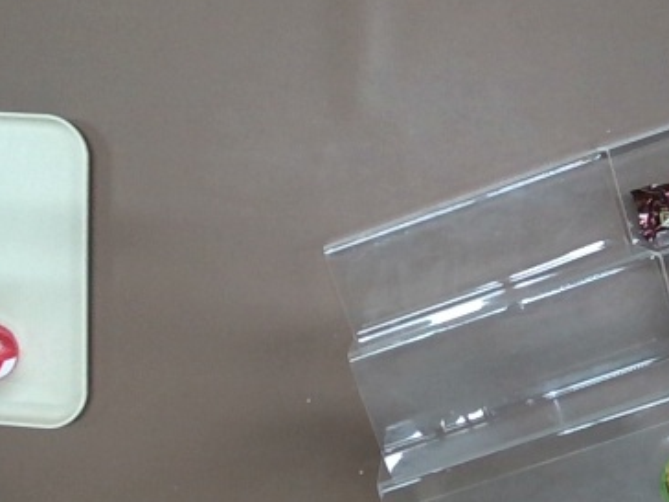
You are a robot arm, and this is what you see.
The surface at (289, 473) — depth? Use inches.
Roughly 24.2 inches from the viewpoint.
the surface at (646, 192) or the surface at (340, 149) nearer to camera
the surface at (646, 192)
Distance, the surface at (469, 269) to the surface at (289, 473)? Use inches.
It's about 9.1 inches.
What's the range from the camera to the surface at (596, 46)? Use inches.
Depth: 21.8 inches.
